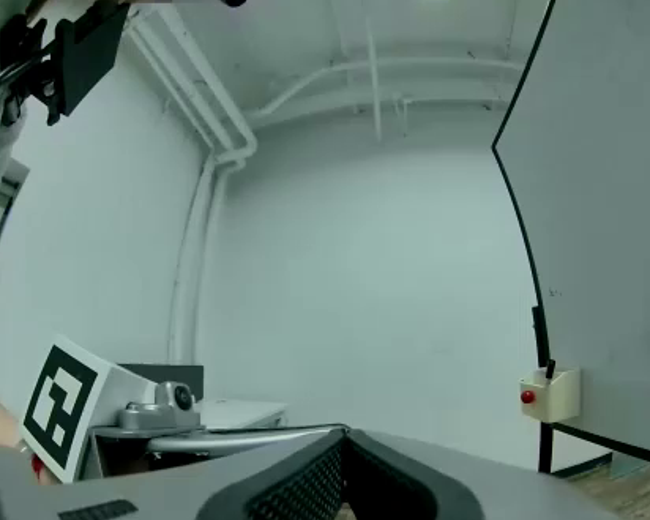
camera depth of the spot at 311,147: 256 cm
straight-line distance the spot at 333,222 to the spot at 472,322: 139 cm
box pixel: 551,393
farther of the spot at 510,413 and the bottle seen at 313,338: no bottle in view
